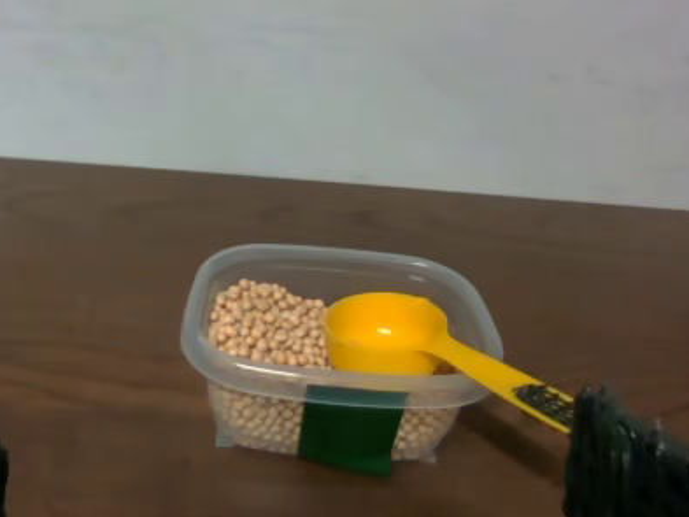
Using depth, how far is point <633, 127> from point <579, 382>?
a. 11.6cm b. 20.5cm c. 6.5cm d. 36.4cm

d.

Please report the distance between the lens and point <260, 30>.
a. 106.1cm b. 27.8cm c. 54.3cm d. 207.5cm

c.

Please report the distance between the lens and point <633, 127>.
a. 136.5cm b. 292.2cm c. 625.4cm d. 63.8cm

d.

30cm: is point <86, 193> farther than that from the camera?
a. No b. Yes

b.

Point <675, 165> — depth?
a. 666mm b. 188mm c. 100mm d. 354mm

a.

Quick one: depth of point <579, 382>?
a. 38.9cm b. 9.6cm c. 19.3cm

a.

